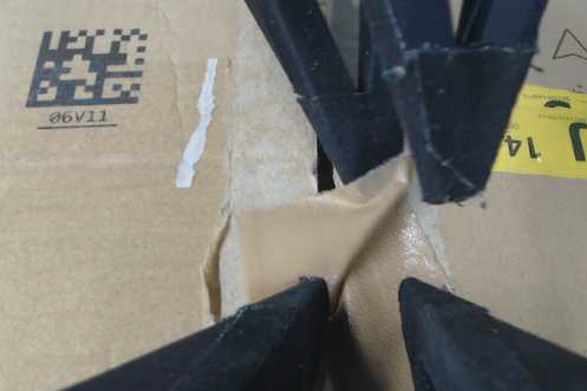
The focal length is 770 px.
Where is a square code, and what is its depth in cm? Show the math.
Position in the image: (90, 67)
Edges: (35, 68), (146, 66)
Span in the image = sqrt((146 - 35)**2 + (68 - 66)**2) = 111 px
Actual span ~ 3.2 cm
Distance from the camera = focal length * actual span / span in the image = 770 * 3.2 / 111 = 22.2 cm
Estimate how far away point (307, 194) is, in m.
0.187
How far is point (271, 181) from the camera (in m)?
0.191
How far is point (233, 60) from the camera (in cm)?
21.4
